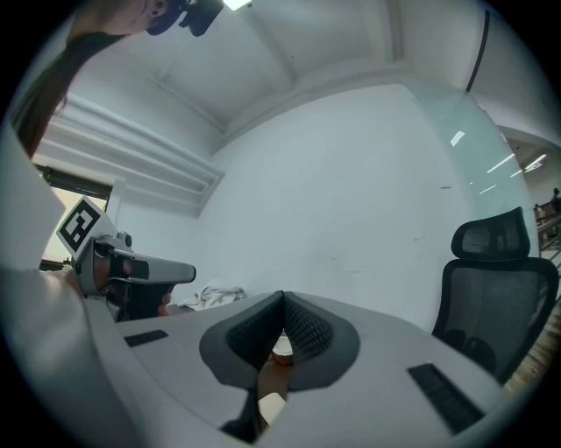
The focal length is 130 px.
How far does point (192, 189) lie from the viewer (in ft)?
5.920

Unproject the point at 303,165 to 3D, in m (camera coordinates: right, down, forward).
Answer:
(0.189, -0.517, 1.061)

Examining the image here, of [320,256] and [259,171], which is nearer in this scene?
[320,256]

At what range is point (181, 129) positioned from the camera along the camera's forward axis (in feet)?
5.114

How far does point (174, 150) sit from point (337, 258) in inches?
69.64

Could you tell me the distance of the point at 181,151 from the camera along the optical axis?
1.087 metres

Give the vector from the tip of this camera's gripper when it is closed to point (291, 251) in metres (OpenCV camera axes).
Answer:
(0.081, 0.132, 0.863)

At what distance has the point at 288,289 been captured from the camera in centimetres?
92.2

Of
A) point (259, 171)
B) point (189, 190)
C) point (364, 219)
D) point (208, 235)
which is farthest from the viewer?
point (189, 190)

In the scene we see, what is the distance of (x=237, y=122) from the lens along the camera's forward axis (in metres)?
2.129

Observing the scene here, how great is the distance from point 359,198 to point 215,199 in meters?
1.654

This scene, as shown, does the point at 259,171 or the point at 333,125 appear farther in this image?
the point at 259,171

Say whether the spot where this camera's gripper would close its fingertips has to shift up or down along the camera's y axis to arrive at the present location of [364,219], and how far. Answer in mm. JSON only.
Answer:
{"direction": "up", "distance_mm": 101}

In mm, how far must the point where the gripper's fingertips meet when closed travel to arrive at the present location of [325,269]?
810

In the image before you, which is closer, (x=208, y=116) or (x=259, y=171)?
(x=259, y=171)

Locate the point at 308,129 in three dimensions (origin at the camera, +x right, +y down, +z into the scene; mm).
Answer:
(268, -941, 1110)

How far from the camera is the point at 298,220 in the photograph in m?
0.990

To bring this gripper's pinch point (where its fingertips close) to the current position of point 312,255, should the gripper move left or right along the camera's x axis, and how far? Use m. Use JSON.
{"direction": "right", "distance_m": 0.220}

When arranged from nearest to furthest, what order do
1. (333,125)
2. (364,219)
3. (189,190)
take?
1. (364,219)
2. (333,125)
3. (189,190)

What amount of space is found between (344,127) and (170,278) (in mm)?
1409

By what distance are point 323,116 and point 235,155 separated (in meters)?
1.199

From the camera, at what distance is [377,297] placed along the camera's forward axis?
25.18 inches

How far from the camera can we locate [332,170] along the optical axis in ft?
3.040

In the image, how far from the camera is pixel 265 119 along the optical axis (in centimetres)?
179.9

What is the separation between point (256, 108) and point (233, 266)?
264.9cm

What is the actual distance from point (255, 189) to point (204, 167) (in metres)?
0.777

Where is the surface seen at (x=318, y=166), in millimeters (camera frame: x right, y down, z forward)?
(298, -481, 990)
